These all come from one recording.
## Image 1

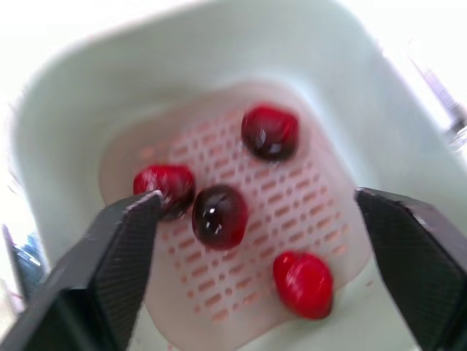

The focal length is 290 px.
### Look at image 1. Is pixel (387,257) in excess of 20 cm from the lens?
No.

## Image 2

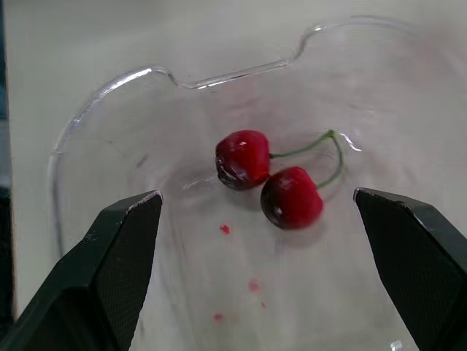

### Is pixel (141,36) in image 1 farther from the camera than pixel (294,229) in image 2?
No.

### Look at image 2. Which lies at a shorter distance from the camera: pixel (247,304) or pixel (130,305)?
Pixel (130,305).

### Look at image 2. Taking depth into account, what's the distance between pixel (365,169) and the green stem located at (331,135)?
~2.7 cm.

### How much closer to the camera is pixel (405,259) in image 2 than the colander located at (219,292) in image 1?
7.4 cm.

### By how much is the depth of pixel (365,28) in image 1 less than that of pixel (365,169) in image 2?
3.8 cm.

